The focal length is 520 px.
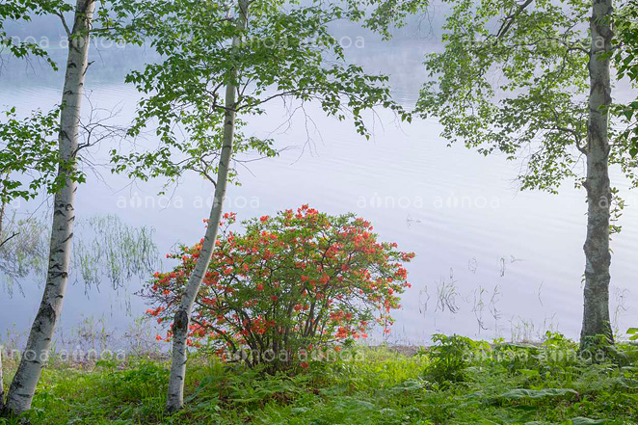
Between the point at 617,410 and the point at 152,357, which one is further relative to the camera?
the point at 152,357

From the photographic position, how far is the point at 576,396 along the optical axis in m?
6.02

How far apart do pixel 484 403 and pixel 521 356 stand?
77.0 inches

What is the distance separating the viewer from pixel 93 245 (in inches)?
690

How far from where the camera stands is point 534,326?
13.5 meters

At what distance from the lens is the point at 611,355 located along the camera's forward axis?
7286mm

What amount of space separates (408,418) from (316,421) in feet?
3.17

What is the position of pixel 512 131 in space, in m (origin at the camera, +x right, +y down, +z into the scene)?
(3.45, -1.45, 9.39)

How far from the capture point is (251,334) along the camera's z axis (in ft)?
26.9

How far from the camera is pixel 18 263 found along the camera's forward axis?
1630cm

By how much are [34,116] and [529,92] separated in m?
7.76

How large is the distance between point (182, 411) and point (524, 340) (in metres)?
8.59

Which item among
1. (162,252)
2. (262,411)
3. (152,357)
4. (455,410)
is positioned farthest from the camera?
(162,252)

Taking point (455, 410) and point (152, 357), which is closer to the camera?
point (455, 410)

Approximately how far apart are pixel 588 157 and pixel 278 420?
5964mm

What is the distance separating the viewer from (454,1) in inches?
378

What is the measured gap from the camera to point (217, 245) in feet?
27.9

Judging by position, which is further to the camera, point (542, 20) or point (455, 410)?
point (542, 20)

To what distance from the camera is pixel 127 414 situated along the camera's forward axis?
7.26m

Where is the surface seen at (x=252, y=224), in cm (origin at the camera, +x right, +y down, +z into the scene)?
(-115, 20, 902)

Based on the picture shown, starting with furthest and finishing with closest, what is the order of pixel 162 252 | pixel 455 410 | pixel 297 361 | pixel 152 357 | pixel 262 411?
pixel 162 252, pixel 152 357, pixel 297 361, pixel 262 411, pixel 455 410

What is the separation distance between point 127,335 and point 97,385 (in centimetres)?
419

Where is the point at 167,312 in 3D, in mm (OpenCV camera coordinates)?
(-2597, 1710, 8871)
